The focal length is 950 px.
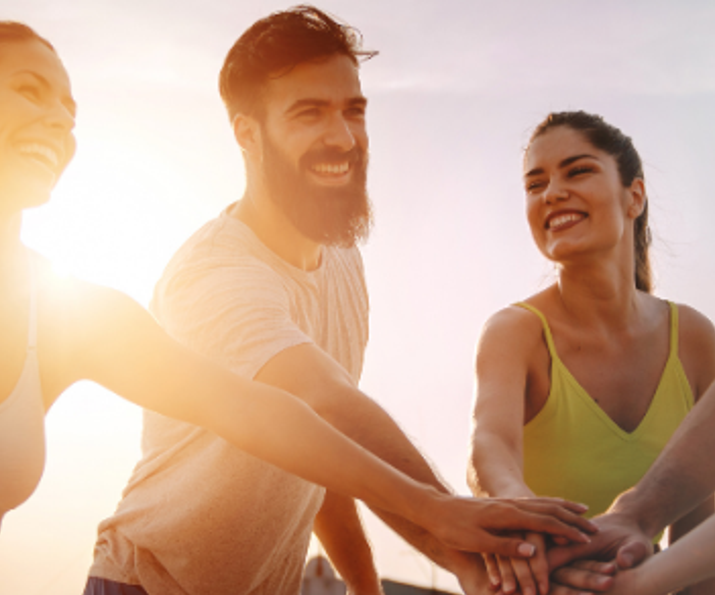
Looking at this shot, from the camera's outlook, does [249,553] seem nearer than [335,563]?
Yes

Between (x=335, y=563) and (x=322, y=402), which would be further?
(x=335, y=563)

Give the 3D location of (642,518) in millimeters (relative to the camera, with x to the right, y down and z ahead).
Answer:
(801, 621, 2605)

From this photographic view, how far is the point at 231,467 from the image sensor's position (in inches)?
104

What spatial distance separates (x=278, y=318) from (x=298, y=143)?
76cm

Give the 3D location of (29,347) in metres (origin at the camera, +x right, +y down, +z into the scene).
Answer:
(-0.80, 0.12, 2.40)

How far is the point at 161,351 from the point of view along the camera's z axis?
2584mm

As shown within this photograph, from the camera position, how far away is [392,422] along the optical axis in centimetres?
279

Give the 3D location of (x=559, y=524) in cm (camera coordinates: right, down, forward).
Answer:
(55, 62, 254)

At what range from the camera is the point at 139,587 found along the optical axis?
264 cm

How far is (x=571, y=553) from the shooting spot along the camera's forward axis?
2528 millimetres

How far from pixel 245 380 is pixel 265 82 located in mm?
1237

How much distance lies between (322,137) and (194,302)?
2.56 ft

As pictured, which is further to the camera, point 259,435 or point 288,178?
point 288,178

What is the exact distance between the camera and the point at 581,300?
3171mm

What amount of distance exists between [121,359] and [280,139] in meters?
1.08

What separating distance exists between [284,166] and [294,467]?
1136 mm

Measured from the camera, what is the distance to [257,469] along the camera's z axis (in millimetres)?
2667

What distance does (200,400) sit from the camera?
8.32 feet

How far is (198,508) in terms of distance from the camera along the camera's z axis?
8.59 ft

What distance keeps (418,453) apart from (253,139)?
126 centimetres
